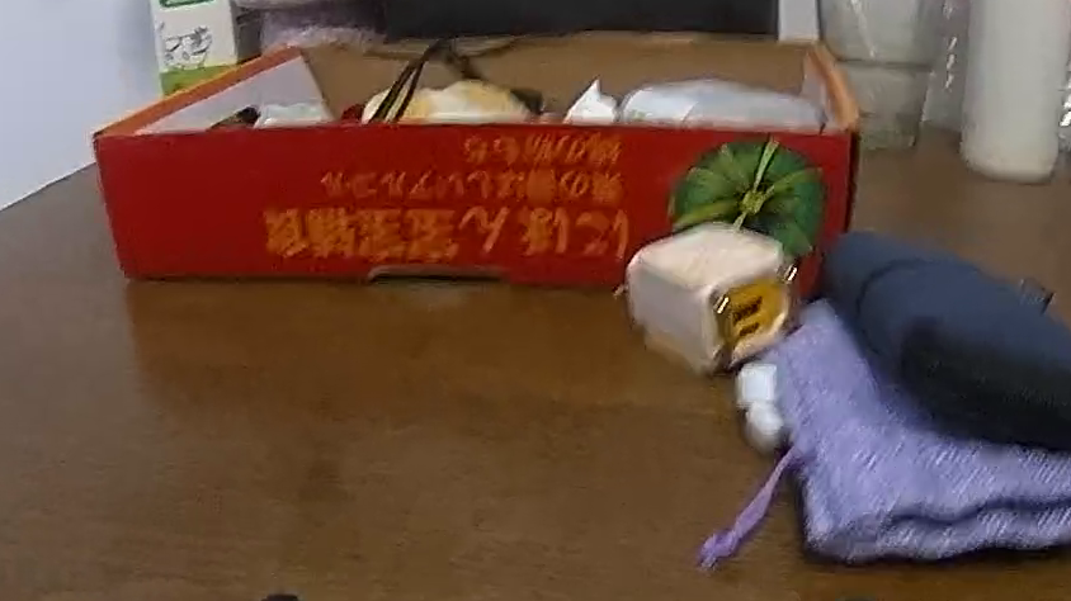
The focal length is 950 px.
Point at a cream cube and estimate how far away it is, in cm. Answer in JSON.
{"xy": [706, 298], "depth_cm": 29.6}
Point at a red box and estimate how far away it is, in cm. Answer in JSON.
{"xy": [477, 209], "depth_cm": 36.1}
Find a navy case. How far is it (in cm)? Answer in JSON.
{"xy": [979, 342], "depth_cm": 21.4}
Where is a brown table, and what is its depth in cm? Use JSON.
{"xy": [446, 488], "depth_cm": 26.0}
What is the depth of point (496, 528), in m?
0.244
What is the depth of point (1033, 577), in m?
0.216
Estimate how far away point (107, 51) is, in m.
0.810
